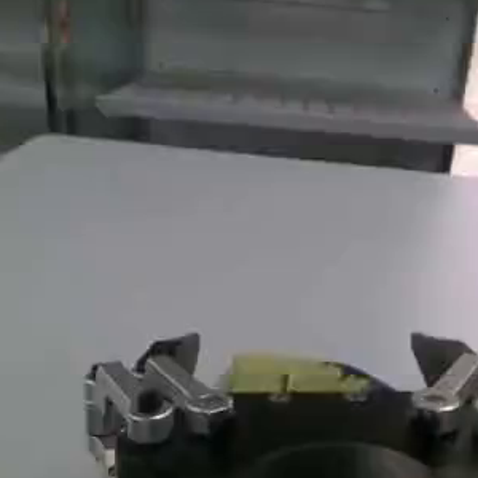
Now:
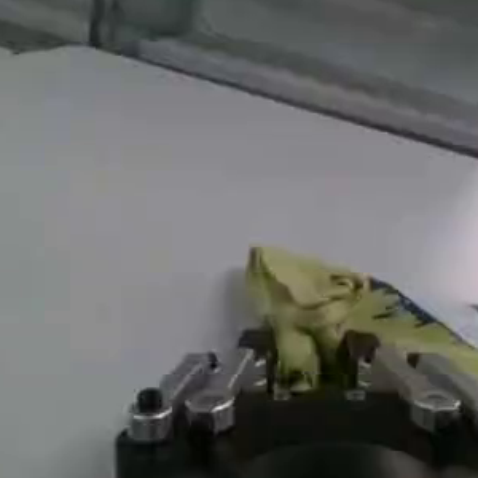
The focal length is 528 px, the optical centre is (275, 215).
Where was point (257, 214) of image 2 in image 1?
[242, 302]
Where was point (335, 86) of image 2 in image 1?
[294, 104]
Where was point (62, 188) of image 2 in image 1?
[63, 321]
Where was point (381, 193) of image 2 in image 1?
[352, 243]
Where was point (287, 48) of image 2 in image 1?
[241, 71]
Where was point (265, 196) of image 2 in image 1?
[246, 278]
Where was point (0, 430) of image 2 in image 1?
out of view
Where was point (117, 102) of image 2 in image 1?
[92, 199]
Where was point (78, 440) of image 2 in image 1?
out of view
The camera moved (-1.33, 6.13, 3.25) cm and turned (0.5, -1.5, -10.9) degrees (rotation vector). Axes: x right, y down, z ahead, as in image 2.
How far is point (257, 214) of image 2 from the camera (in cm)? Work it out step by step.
Match in image 1: (242, 302)
Lens distortion: small
Corrected for the turn = (242, 302) rotated by (-0.5, 1.5, 10.9) degrees = (239, 300)
Parallax in y = 300 - 214 = 86 px
Pixels from centre = 300 - 215 = 85 px
Depth = (focal length × move down - pixels from centre × move ahead) / parallax = (528 × 6.13 - 85 × 3.25) / 86 = (3236.64 - 276.25) / 86 = 2960.39 / 86 = 34.4 cm
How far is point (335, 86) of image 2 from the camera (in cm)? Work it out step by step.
Match in image 1: (294, 104)
Lens distortion: small
Corrected for the turn = (294, 104) rotated by (-0.5, 1.5, 10.9) degrees = (328, 115)
Parallax in y = 115 - 86 = 29 px
Pixels from centre = 115 - 215 = -100 px
Depth = (focal length × move down - pixels from centre × move ahead) / parallax = (528 × 6.13 - (-100) × 3.25) / 29 = (3236.64 - (-325)) / 29 = 3561.64 / 29 = 122.8 cm
